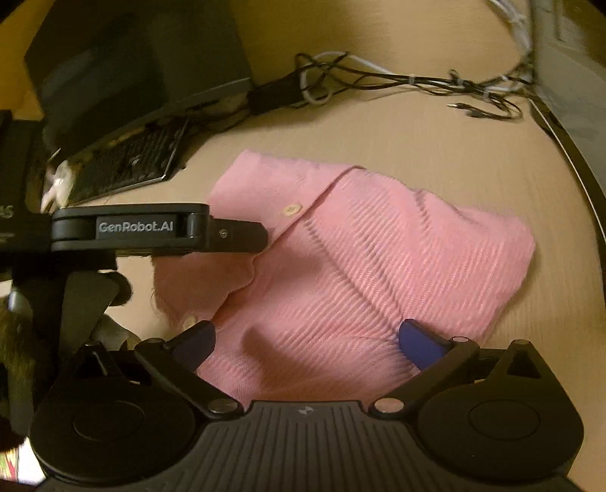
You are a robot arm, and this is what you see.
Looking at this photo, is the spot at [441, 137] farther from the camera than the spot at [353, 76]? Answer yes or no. No
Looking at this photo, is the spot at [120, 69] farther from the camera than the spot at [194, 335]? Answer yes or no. Yes
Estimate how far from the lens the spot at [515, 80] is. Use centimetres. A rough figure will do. About 29 centimeters
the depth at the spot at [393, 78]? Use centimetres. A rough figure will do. About 37 centimeters
